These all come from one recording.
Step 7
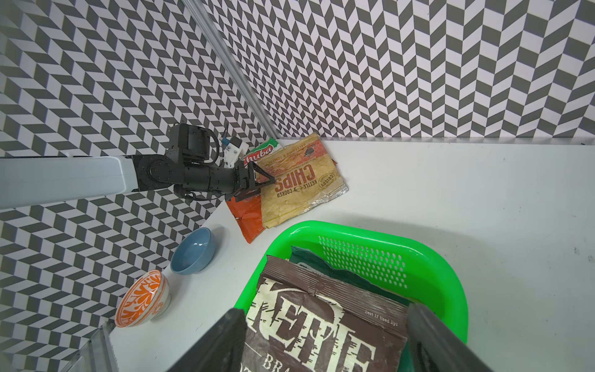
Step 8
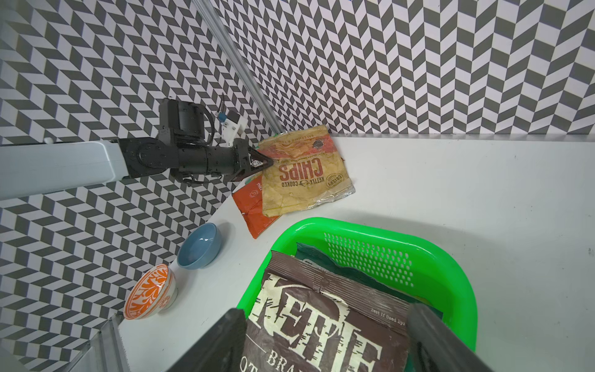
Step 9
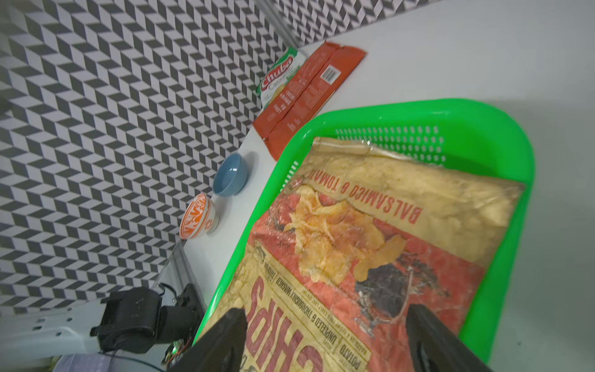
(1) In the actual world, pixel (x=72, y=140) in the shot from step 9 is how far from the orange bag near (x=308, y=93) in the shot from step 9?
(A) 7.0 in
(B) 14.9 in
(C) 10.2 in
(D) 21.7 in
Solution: D
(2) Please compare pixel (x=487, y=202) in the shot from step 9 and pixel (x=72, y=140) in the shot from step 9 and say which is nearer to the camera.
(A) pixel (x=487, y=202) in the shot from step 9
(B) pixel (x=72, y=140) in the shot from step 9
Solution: A
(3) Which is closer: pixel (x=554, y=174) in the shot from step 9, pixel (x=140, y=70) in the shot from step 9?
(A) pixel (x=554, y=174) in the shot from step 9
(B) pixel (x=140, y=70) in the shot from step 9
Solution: A
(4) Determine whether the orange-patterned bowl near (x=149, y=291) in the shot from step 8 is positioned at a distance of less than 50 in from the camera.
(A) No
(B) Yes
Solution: B
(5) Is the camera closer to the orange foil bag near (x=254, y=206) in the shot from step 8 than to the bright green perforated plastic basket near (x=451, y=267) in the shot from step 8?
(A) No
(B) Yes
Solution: A
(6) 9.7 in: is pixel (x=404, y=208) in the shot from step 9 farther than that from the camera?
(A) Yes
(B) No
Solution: B
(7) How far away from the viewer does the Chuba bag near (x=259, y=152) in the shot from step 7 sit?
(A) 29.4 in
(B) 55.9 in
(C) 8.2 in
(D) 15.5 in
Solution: A
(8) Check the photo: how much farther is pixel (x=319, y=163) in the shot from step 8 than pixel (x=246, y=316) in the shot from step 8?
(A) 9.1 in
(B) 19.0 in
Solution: A
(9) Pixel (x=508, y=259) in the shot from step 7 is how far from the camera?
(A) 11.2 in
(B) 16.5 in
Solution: A
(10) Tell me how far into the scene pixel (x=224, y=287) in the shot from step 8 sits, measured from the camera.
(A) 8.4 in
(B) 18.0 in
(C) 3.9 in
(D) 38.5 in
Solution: B
